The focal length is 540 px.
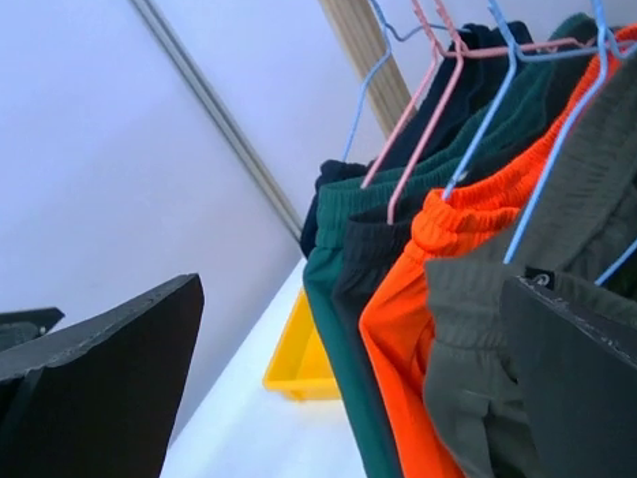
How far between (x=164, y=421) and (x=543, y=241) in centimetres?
26.4

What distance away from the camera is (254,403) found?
3.012ft

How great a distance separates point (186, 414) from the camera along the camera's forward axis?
98.5 cm

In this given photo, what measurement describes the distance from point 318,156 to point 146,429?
0.956 metres

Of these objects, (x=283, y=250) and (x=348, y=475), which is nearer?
(x=348, y=475)

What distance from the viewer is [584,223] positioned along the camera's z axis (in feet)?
1.072

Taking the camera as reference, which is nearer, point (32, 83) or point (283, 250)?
point (32, 83)

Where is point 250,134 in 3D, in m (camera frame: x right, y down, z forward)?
(-0.141, -0.216, 1.104)

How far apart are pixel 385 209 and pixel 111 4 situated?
0.750 m

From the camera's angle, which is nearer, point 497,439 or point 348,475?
point 497,439

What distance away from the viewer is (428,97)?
21.44 inches

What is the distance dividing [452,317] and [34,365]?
0.747ft

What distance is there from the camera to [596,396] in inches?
3.72

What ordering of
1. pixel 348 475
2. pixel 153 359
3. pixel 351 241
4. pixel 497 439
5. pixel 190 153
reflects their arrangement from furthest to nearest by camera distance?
pixel 190 153
pixel 348 475
pixel 351 241
pixel 497 439
pixel 153 359

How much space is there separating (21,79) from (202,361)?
583 millimetres

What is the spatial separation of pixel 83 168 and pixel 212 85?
29.5 centimetres

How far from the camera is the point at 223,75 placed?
3.310 ft

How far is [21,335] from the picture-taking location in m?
0.423

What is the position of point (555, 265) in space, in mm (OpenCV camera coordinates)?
(141, 16, 314)

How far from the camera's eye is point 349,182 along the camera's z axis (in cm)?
42.2

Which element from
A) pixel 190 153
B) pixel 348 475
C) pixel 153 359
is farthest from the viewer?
pixel 190 153

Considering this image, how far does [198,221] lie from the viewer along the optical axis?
105.8 centimetres

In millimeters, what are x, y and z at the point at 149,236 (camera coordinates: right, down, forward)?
(-303, -6, 984)
